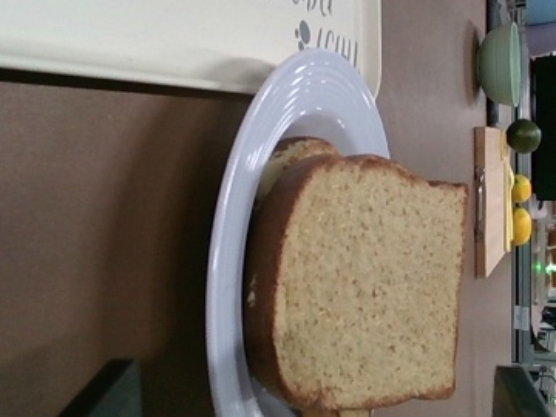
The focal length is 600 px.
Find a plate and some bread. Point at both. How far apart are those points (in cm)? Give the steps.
Plate: at (314, 94), depth ≈ 29.0 cm
Bread: at (355, 243), depth ≈ 26.0 cm
Offset in the image plane ≈ 7.1 cm
Depth offset = 29.0 − 26.0 = 3.0 cm
Straight-line distance = √(offset in the image plane² + depth offset²) = √(7.1² + 3.0²) = 7.7 cm
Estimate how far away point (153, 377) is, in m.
0.223
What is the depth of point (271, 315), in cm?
22.3
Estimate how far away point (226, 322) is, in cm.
21.2
